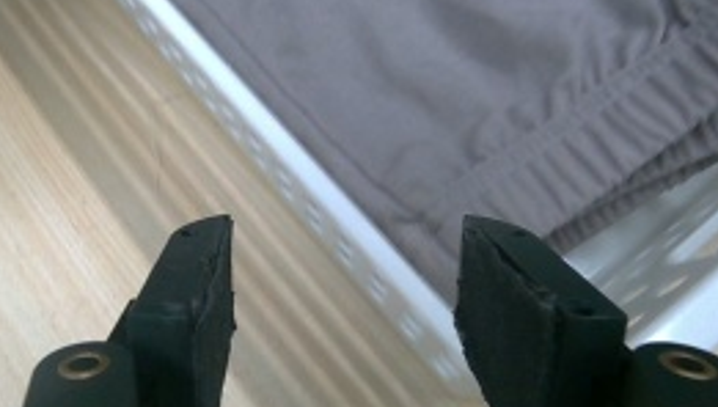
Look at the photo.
The additional distance from the camera to the spot at (x=268, y=378), beyond the spot at (x=353, y=213), is 2.4 inches.
The real-world distance between the garment seen at (x=425, y=17) and the spot at (x=375, y=144) is approximately 2.2 inches.
The nearer to the camera, of the spot at (x=513, y=306) and the spot at (x=422, y=394), is the spot at (x=513, y=306).
The camera depth at the garment seen at (x=425, y=17) is 8.8 inches.
